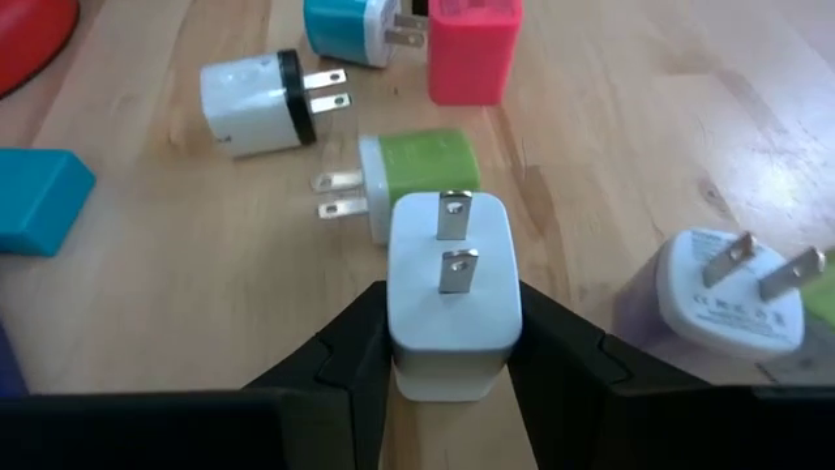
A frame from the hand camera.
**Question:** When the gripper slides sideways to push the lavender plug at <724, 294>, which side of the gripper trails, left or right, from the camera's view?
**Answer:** left

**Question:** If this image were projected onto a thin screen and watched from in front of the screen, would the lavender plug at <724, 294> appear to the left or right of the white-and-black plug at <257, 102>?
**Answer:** right

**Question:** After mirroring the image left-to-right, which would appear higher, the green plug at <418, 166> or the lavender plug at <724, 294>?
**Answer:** the green plug

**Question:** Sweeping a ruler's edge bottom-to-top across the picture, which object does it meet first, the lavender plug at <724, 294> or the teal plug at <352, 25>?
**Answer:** the lavender plug

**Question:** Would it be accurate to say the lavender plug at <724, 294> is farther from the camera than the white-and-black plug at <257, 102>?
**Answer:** no

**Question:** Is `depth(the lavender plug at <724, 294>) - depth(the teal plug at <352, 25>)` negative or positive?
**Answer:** negative

